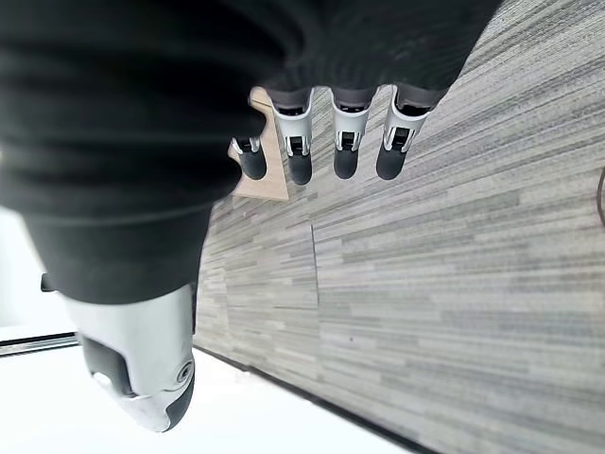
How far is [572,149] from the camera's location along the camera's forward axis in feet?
1.678

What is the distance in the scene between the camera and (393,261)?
0.831 m

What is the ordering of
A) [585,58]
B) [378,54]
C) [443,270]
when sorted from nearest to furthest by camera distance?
[378,54] → [585,58] → [443,270]

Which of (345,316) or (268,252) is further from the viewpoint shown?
(268,252)

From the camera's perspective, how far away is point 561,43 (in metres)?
0.513

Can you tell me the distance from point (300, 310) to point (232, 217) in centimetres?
79.8

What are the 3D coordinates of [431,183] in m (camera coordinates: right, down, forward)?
(0.351, -0.141, 0.734)

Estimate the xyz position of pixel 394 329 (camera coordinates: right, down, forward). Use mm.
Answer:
(299, 249, 840)

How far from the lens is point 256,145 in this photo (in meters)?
0.128

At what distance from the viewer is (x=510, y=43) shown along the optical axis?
1.905ft

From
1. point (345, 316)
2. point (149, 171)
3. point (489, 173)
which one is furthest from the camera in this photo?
point (345, 316)

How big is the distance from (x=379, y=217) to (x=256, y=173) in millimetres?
766

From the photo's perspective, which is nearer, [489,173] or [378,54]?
[378,54]

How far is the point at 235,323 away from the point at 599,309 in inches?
61.99

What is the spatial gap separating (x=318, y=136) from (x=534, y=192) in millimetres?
697

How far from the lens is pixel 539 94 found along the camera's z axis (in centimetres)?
54.7

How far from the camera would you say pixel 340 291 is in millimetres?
1015

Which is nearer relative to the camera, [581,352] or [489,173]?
[581,352]

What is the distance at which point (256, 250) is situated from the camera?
1524 millimetres

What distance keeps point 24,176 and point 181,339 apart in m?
0.048

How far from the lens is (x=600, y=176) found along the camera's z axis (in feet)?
1.586

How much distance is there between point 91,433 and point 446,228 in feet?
4.302

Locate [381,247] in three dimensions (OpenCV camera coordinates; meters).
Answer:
(0.270, 0.018, 0.866)
